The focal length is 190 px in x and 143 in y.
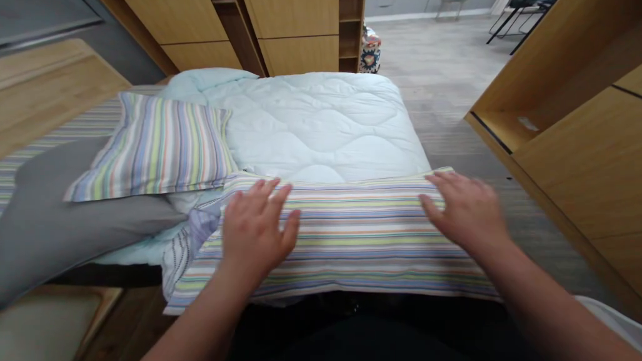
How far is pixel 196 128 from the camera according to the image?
69.7 cm

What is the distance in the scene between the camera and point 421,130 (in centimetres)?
147.6

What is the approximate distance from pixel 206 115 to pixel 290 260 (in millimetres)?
843

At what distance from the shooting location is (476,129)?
139.0 cm

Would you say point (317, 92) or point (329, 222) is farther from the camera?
point (317, 92)

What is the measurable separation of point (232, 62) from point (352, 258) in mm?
2159

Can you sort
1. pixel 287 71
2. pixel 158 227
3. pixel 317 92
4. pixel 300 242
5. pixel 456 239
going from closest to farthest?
pixel 456 239, pixel 300 242, pixel 158 227, pixel 317 92, pixel 287 71

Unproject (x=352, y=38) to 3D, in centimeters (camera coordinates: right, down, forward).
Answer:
(27.6, -162.9, 148.7)

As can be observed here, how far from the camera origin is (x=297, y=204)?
45.8cm

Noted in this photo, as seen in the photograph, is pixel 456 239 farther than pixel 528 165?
No

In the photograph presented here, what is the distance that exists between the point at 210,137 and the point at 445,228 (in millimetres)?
786

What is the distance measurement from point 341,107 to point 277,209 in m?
0.908

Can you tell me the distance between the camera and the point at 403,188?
0.495 meters

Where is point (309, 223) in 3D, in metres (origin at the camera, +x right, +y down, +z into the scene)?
(-0.025, 0.116, 0.427)

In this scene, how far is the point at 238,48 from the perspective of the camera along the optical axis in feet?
4.844

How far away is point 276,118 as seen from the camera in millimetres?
950

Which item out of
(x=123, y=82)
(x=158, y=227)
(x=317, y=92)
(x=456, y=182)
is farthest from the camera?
(x=123, y=82)

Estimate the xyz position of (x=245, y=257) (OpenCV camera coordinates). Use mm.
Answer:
(-98, 129, 270)

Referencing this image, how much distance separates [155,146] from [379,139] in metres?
0.809

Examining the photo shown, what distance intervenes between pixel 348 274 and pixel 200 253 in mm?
340

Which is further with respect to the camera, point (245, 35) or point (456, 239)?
point (245, 35)

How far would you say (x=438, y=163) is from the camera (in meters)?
1.298

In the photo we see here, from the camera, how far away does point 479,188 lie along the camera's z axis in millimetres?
331
